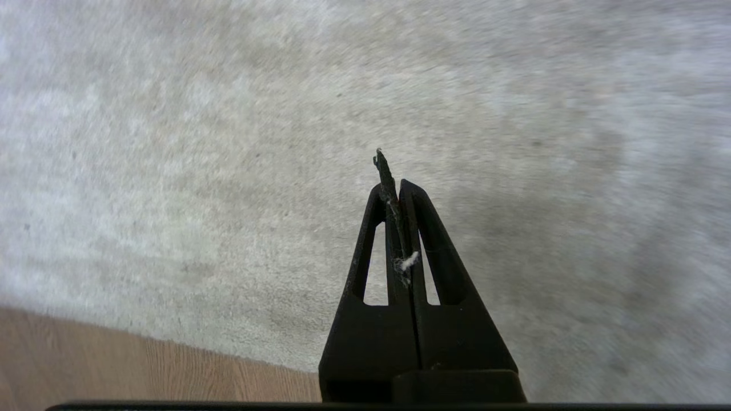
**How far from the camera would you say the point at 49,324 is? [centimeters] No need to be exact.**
49 cm

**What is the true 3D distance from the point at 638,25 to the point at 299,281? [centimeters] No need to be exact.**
33 cm

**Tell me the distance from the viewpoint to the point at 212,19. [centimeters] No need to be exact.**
29 cm

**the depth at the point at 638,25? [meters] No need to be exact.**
0.23 m

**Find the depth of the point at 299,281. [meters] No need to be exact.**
0.36 m

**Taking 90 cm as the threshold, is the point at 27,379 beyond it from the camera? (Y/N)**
N

